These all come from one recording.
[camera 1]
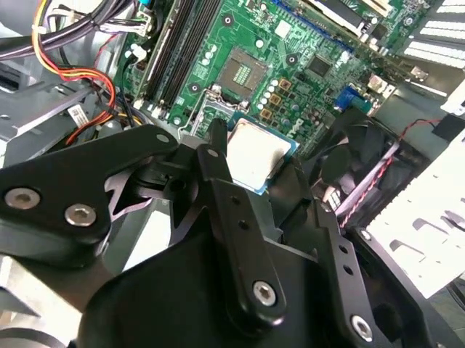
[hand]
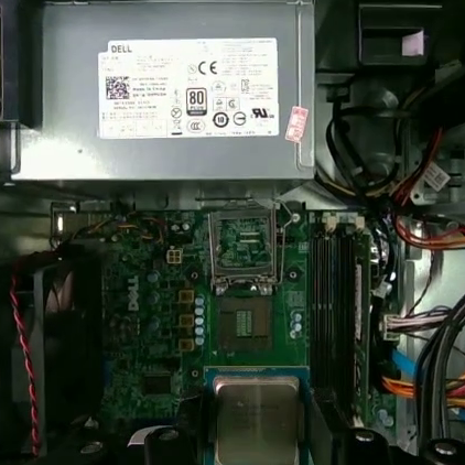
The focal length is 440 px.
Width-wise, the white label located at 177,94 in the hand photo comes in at 42 mm.
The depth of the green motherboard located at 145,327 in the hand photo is 331 mm.
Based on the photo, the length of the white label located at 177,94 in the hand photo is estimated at 77 mm.
